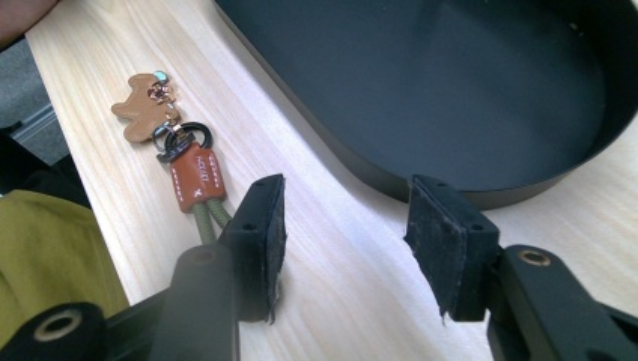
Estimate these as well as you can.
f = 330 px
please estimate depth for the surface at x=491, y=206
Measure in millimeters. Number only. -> 151
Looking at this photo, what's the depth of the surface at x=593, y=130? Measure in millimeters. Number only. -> 159
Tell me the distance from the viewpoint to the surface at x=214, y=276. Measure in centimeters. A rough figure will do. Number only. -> 6
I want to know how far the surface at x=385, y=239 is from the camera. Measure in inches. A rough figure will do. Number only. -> 6
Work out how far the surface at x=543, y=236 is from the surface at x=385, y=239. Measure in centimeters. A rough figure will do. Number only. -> 7
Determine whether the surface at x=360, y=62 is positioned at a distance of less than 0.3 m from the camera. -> yes
